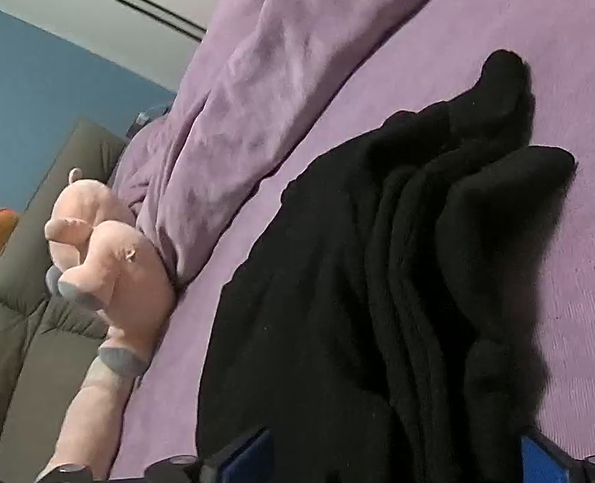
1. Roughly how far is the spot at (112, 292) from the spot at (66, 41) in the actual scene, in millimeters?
About 2136 millimeters, straight-line.
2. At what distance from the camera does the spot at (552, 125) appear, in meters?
About 0.19 meters from the camera.
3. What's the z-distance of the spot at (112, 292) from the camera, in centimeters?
Maybe 84 centimeters.
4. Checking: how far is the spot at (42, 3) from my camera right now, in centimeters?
220 centimeters.
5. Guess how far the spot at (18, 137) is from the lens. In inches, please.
Looks like 81 inches.
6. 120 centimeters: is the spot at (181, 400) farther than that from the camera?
no
